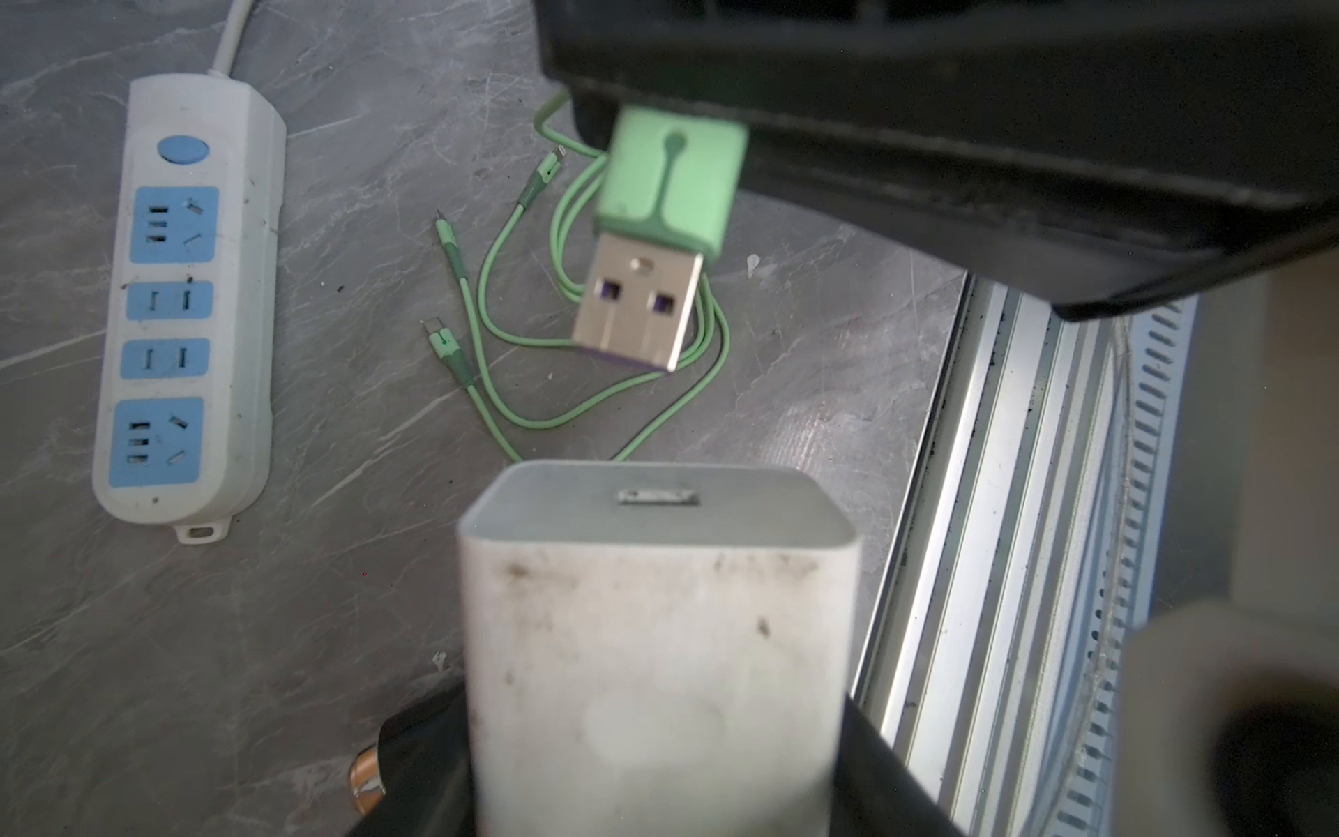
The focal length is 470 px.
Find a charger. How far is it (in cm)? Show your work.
Position in the image: (651, 638)
Endpoints: (464, 648), (849, 648)
Apparent size = 849 - 464 = 385 px
Physical size ≈ 5.0 cm
Distance from the camera = focal length × physical size / apparent size = 470 × 5.0 / 385 = 6.1 cm
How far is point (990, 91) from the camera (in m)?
0.041
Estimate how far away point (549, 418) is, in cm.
24.1
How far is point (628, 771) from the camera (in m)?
0.063
